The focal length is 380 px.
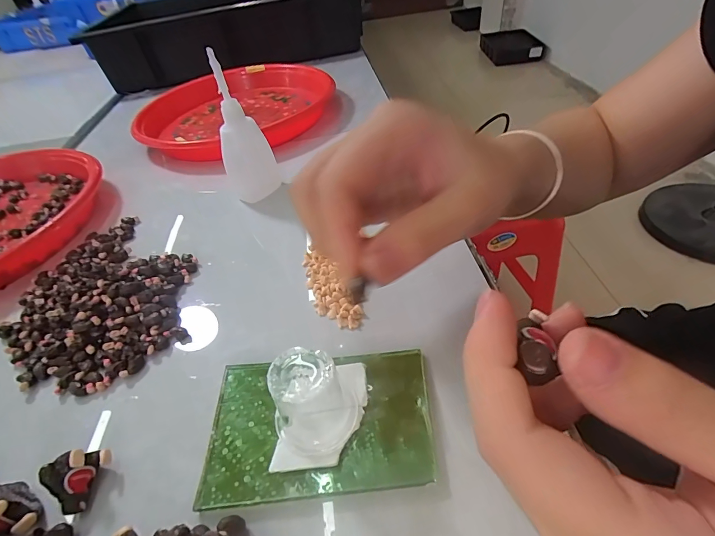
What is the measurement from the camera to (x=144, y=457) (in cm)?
18.2

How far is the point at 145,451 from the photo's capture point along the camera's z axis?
18.4cm

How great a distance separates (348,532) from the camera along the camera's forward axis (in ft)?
0.489

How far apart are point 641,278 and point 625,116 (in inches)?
48.08

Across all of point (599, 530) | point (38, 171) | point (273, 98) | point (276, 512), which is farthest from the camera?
point (273, 98)

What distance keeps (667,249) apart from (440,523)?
1.444 metres

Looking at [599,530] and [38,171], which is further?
[38,171]

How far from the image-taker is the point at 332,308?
229 millimetres

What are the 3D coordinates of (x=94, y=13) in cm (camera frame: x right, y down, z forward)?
(-52.2, -50.7, 75.1)

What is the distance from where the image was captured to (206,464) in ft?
0.553

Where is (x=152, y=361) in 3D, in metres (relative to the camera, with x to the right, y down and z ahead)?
(-0.119, 0.054, 0.219)

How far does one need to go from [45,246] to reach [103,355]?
5.60 inches

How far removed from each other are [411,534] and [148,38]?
2.230 feet

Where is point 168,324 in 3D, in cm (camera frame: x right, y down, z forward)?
(-11.6, 3.5, 23.3)

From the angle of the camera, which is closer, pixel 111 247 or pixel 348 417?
pixel 348 417

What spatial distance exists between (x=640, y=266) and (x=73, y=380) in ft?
4.931

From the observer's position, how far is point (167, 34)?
1.839ft

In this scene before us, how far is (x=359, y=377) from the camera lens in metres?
0.188

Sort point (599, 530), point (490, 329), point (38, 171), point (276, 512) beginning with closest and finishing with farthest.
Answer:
1. point (599, 530)
2. point (490, 329)
3. point (276, 512)
4. point (38, 171)

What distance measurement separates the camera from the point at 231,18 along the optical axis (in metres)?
0.580

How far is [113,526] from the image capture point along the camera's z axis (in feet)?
0.525

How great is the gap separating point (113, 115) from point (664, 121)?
0.638 metres

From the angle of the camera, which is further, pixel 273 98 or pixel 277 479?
pixel 273 98
